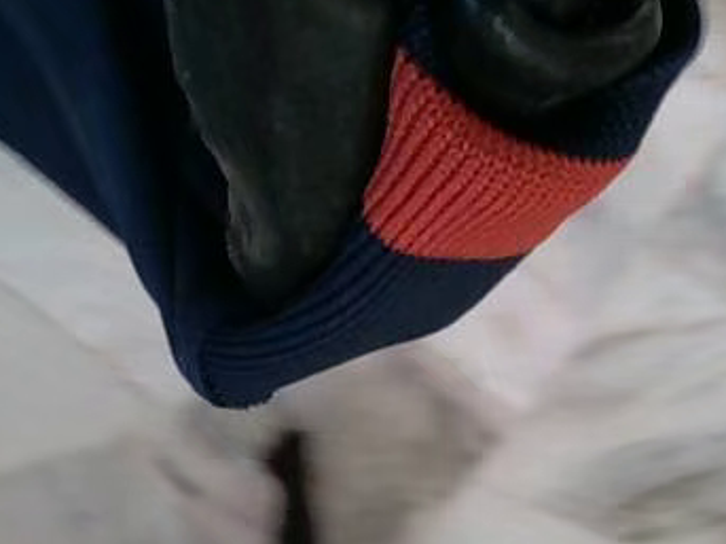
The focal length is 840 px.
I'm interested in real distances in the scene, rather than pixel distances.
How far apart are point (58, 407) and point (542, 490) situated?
0.539 metres

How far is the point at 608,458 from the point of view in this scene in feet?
3.086

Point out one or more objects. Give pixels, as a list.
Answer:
- navy garment (96, 128)

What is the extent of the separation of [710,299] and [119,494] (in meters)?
0.654

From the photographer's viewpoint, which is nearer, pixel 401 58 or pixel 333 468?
pixel 401 58

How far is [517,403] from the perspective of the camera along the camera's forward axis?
89.9 cm

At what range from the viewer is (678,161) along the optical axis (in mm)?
808

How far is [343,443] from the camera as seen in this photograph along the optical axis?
900 millimetres

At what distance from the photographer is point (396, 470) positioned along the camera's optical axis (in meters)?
0.922

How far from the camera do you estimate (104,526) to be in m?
0.917

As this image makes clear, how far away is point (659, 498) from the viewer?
0.971m

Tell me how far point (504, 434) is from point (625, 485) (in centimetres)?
16.9

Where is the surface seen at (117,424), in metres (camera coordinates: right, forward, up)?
(-0.256, 0.864, -0.158)

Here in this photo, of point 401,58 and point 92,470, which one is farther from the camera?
point 92,470

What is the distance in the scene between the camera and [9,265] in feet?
2.588

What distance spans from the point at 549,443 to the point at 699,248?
258mm

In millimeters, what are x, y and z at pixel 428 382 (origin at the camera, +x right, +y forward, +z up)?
(67, 878, -115)
